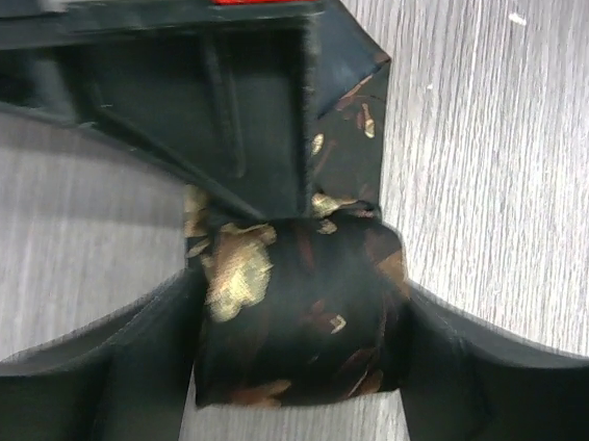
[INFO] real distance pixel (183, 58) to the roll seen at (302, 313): 69 mm
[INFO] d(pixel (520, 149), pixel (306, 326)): 138 mm
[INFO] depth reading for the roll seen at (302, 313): 105 mm
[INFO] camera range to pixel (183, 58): 100 mm
